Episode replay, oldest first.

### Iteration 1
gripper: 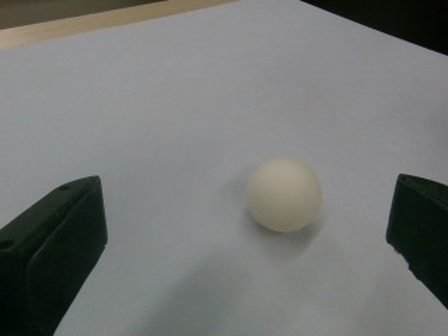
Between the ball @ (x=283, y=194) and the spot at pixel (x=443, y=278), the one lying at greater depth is the ball @ (x=283, y=194).
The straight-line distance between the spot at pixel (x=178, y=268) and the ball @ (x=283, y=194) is 0.06 metres.
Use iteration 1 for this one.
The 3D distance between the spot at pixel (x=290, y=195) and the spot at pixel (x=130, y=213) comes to 0.09 metres.

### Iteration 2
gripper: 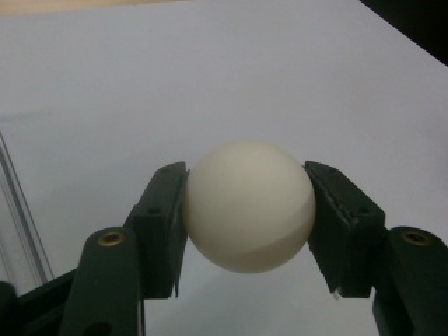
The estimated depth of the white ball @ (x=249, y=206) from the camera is 0.07 metres.
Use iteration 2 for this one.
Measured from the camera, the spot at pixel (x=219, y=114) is 0.27 metres away.
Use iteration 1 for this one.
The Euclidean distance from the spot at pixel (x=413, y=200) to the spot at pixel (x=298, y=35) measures 0.36 metres.

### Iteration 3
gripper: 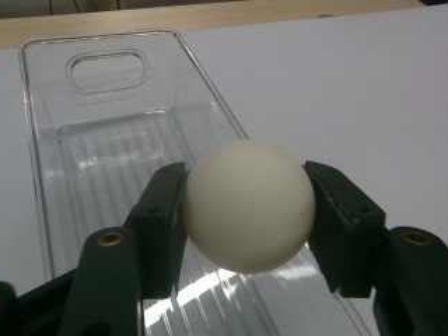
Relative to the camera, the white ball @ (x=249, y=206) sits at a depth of 0.07 metres.
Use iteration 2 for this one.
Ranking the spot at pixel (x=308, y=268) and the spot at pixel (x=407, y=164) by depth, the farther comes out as the spot at pixel (x=407, y=164).
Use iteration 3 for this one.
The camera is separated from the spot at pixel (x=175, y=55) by 0.22 metres.
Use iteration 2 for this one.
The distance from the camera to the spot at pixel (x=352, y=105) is 0.34 metres.
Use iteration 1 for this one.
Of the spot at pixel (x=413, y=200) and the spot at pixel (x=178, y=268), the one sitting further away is the spot at pixel (x=178, y=268).
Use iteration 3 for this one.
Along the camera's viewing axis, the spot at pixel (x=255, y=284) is 0.19 metres out.
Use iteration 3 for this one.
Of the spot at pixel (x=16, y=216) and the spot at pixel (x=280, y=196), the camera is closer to the spot at pixel (x=280, y=196).
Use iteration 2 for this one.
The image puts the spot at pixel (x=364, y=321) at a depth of 0.20 metres.
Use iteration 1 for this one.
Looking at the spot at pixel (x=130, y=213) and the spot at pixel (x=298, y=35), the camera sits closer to the spot at pixel (x=130, y=213).
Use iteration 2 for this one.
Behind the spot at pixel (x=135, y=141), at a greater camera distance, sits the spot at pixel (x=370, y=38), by 0.22 metres.
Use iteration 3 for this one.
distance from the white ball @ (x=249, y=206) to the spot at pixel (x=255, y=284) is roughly 0.13 metres
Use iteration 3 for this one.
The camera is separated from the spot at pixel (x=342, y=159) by 0.27 metres.
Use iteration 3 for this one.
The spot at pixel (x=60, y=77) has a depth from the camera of 0.20 metres.
